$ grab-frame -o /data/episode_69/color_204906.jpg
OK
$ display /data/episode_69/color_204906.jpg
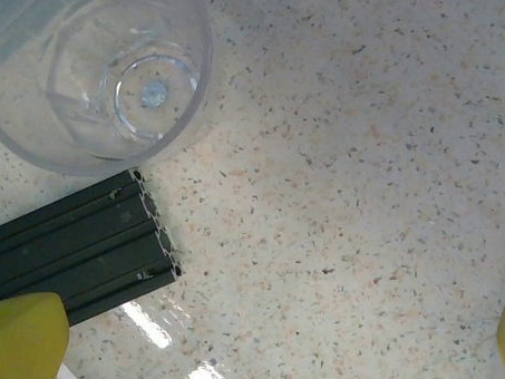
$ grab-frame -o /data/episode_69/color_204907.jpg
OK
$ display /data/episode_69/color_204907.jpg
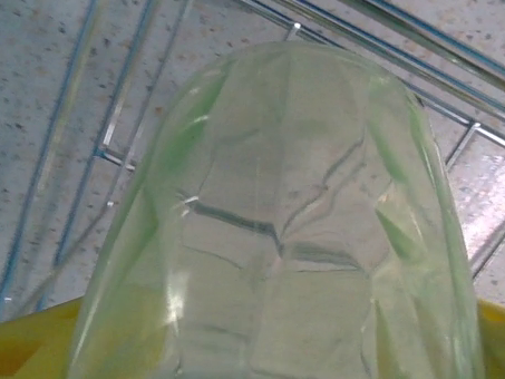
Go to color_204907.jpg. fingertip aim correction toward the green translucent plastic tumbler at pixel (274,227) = 0.0 inches to the left, 1.4 inches up
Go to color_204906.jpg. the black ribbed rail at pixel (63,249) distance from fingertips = 6.3 inches
